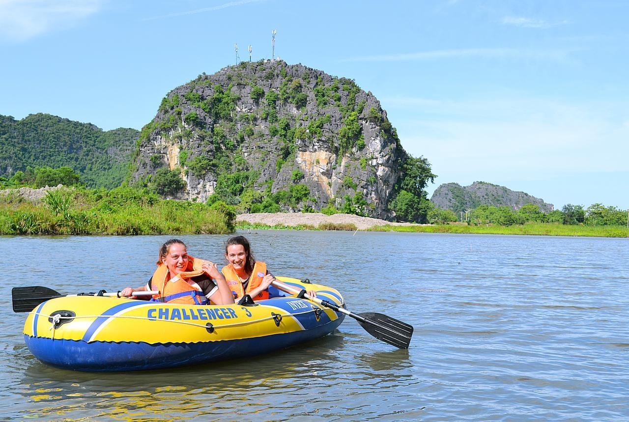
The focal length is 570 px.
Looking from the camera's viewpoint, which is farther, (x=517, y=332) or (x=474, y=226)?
(x=474, y=226)

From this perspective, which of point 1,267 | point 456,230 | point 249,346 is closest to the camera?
point 249,346

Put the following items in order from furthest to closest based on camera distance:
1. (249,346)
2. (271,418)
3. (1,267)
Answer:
(1,267)
(249,346)
(271,418)

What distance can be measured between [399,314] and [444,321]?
82 centimetres

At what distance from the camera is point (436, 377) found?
6.08 m

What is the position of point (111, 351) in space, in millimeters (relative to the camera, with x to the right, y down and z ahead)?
(-2005, 1391, 5637)

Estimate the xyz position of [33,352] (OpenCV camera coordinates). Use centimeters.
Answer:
(-291, 147, 592)

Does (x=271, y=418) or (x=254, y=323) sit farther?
(x=254, y=323)

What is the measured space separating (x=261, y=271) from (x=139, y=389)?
7.67 ft

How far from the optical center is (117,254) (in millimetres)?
18656

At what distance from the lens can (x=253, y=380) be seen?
582 cm

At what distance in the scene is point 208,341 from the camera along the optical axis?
6.05 m

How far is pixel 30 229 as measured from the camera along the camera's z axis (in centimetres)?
2591

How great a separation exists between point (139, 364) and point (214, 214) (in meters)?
31.6

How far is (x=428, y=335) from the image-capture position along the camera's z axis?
8.11 m

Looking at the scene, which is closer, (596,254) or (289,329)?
(289,329)

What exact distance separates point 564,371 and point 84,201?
34288 millimetres

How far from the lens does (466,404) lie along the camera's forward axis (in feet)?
17.1

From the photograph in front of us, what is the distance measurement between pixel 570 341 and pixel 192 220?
29.5 meters

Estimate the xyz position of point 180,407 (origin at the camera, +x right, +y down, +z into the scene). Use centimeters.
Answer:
(-115, 169, 491)

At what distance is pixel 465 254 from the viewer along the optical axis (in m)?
26.6

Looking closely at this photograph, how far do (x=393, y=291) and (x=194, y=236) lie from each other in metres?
23.0

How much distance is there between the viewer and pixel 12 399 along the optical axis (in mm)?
5020
